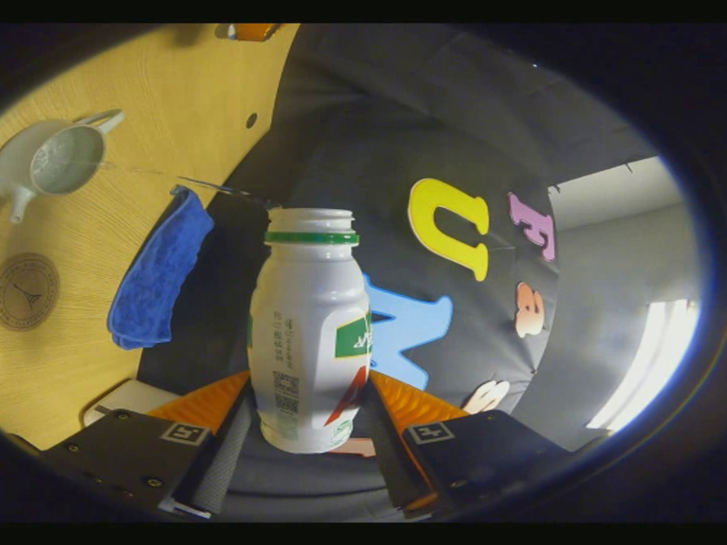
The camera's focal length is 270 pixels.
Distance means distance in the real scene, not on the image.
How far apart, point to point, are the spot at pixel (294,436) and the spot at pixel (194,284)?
17.1 inches
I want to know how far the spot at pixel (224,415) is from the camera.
3.2 inches
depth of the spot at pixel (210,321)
17.1 inches
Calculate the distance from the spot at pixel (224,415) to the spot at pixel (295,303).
2.4 inches
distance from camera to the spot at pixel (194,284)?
17.0 inches
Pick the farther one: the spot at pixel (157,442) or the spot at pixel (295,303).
The spot at pixel (295,303)
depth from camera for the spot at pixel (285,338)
3.8 inches
